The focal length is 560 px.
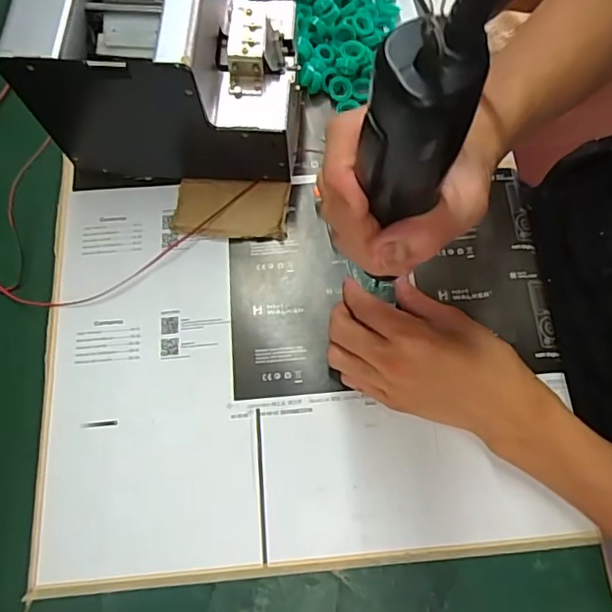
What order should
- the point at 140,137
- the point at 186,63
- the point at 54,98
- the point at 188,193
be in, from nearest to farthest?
the point at 186,63 → the point at 54,98 → the point at 140,137 → the point at 188,193

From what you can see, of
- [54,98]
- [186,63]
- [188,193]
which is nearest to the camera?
[186,63]

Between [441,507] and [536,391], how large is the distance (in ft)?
0.35

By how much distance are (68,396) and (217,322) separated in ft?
0.40

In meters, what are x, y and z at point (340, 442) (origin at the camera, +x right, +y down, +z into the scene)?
(0.025, 0.098, 0.415)

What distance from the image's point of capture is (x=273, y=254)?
46.2 centimetres

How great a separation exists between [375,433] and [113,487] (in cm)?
19.3

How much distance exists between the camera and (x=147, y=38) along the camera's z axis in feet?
1.23

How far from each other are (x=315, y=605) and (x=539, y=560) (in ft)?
0.51

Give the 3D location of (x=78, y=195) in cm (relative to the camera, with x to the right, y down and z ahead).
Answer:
(-19.6, -9.7, 47.8)

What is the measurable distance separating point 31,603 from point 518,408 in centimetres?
34.9

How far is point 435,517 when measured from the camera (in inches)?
15.67

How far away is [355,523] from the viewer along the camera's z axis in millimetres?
398

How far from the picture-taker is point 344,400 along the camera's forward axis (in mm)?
424

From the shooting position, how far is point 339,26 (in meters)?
0.51

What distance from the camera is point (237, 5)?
0.41m

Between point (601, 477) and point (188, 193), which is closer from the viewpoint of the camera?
point (601, 477)

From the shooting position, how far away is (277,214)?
1.517 ft

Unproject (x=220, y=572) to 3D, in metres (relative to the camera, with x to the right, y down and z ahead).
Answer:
(-0.058, 0.180, 0.393)

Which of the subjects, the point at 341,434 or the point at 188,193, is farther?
the point at 188,193

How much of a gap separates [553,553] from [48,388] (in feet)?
1.27

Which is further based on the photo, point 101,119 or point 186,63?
point 101,119

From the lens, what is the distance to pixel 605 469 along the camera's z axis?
35.6 centimetres
